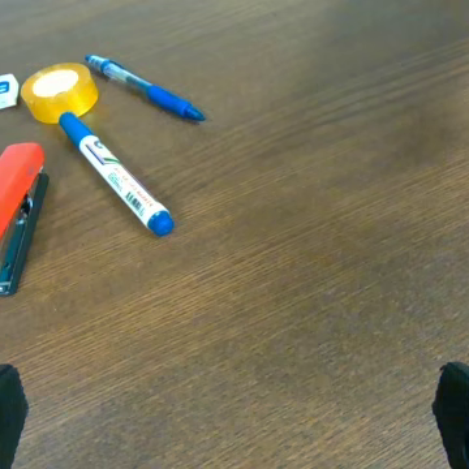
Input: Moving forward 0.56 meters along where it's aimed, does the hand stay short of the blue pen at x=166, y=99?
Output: no
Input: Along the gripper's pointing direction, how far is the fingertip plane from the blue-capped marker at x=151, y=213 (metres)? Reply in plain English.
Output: Only counting the approach direction, the blue-capped marker at x=151, y=213 is forward of the fingertip plane by 0.159 meters.
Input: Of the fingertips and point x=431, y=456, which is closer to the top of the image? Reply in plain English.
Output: The fingertips are closer to the top edge than point x=431, y=456.
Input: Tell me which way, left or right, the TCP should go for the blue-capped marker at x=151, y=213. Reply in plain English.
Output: Compared with the jaws, the blue-capped marker at x=151, y=213 is off to the left.
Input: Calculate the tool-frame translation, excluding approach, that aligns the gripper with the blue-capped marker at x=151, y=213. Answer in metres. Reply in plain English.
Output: The alignment correction needed for the blue-capped marker at x=151, y=213 in the tool frame is 0.049 meters left and 0.026 meters down.
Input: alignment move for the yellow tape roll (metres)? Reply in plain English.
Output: For the TCP to aim directly at the yellow tape roll, the required in-plane correction is 0.134 meters left and 0.030 meters up.
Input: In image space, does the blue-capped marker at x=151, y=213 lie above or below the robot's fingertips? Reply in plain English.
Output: In the camera image, the blue-capped marker at x=151, y=213 is above the robot's fingertips.
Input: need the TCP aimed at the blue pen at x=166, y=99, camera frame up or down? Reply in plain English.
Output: In the wrist camera frame, the gripper points at the blue pen at x=166, y=99 by going up.
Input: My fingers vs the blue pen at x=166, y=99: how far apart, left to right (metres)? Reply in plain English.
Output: Lining my fingers up with the blue pen at x=166, y=99 takes a sideways move of 0.052 meters left.
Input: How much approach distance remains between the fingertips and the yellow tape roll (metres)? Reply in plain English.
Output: Measured along the approach axis, the fingertips are short of the yellow tape roll by 0.266 meters.
